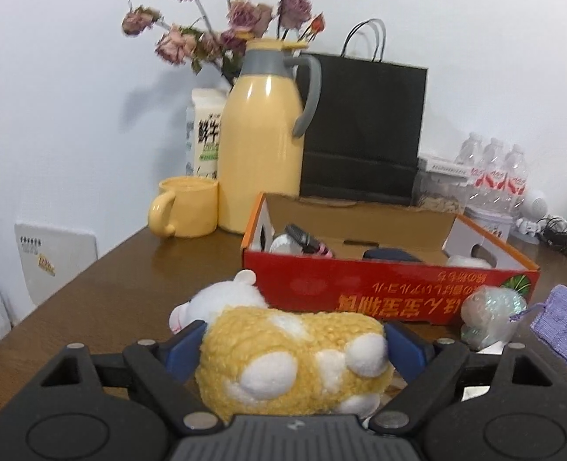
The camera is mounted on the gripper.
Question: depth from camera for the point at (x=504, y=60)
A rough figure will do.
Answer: 59 cm

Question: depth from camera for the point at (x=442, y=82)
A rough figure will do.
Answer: 64 cm

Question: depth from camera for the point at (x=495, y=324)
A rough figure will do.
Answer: 24 cm

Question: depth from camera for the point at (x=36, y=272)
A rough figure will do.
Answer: 94 cm

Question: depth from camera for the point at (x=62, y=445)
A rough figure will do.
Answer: 4 cm

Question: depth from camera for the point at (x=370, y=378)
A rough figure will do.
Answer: 12 cm

